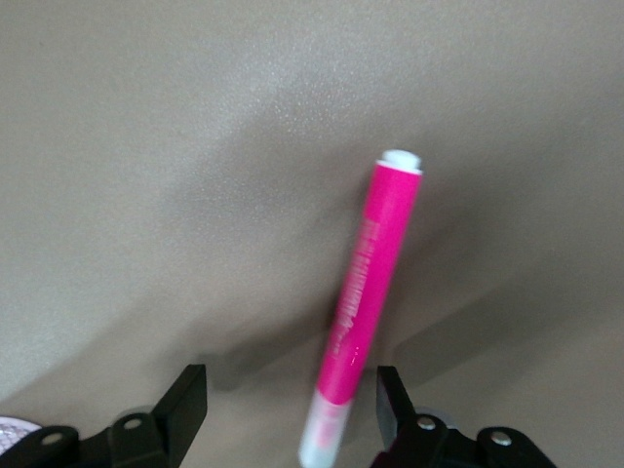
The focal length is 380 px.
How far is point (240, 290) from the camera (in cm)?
14.6
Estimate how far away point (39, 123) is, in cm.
13.3
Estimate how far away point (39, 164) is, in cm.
13.7
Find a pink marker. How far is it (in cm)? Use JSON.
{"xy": [395, 182], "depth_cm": 12.4}
